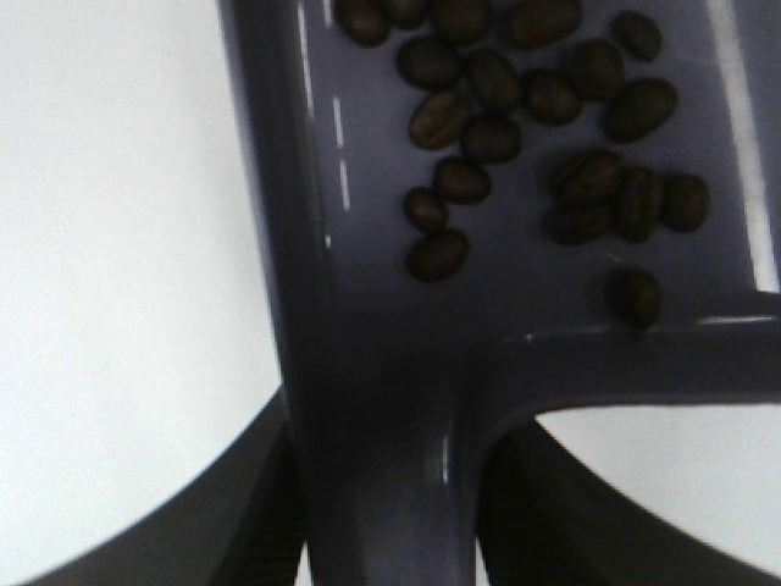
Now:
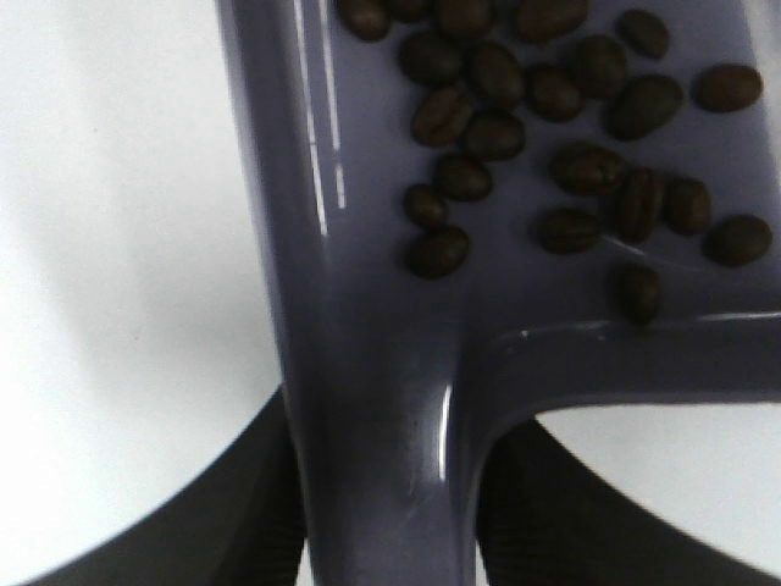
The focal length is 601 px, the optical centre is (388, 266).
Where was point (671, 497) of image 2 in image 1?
[668, 497]
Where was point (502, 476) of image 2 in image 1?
on the gripper
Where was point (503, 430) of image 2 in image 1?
on the gripper
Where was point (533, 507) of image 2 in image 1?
on the gripper
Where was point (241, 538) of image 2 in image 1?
on the gripper
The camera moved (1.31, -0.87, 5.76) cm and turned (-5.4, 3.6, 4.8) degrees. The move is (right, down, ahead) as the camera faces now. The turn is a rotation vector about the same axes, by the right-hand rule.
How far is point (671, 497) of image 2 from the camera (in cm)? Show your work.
Same point in image 1: (668, 497)
Lens distortion: small
Without the rotation = (668, 497) rotated by (5.4, -3.6, -4.8) degrees = (631, 408)
Parallax in y = 408 - 497 = -89 px
Pixels from centre = 408 - 266 = 142 px
Depth = (focal length * move down - pixels from centre * move ahead) / parallax = (601 * (-0.87) - 142 * 5.76) / (-89) = (-522.87 - 817.92) / (-89) = -1340.79 / (-89) = 15.1 cm
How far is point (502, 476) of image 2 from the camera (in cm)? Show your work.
Same point in image 1: it moves with the camera, so can't triangulate
Depth by eye ~ 9.5 cm
